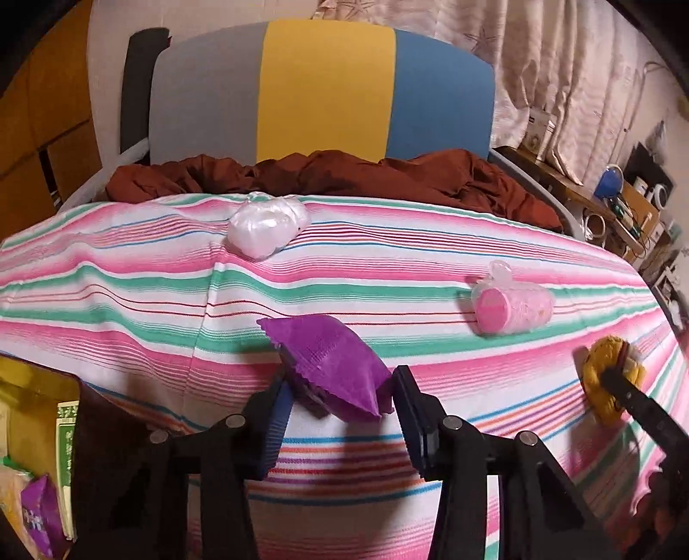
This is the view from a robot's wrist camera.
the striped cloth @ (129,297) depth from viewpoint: 14.9 centimeters
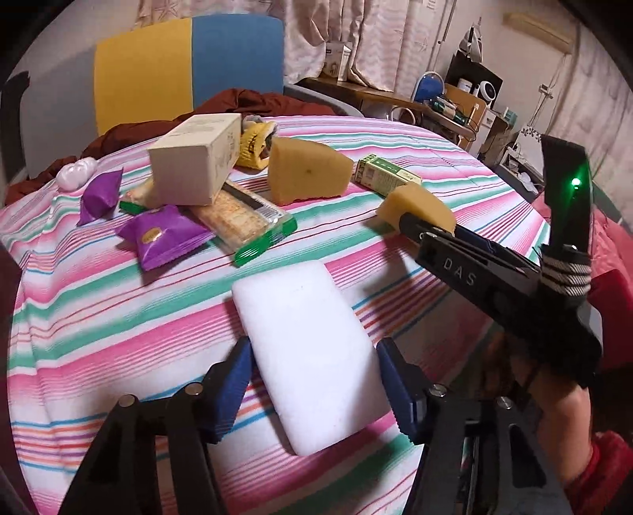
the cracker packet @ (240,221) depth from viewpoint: 16.4 centimeters
